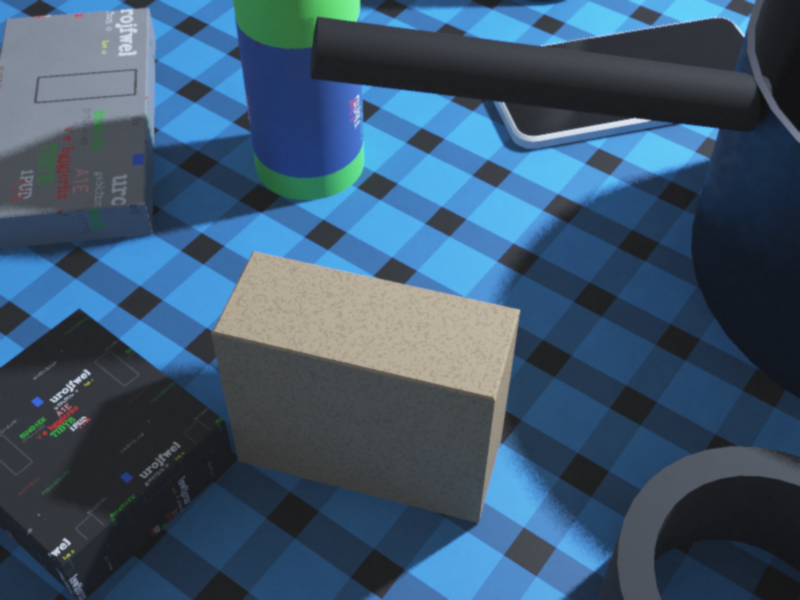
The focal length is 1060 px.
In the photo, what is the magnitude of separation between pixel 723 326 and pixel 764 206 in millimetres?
75

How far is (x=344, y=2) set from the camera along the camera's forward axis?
17.52 inches

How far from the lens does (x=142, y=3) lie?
24.51 inches

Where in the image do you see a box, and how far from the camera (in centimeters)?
(366, 382), 35.6 centimeters

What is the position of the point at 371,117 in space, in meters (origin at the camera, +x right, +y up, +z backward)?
(-0.015, 0.096, -0.559)

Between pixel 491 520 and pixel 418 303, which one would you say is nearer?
pixel 418 303

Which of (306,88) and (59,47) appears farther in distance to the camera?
(59,47)

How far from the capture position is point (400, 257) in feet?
1.627

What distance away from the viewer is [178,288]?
0.483 m

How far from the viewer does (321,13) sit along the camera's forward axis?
1.444 ft

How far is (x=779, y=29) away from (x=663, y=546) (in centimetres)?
23.9

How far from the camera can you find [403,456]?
1.265ft

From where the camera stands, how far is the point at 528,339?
46.5 cm

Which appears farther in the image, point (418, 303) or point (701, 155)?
point (701, 155)

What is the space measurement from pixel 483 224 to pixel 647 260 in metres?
0.079

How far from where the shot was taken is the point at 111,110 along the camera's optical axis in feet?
1.735

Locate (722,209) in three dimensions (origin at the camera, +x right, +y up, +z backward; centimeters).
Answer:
(13.6, 3.8, -44.7)

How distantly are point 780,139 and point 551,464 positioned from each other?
152mm
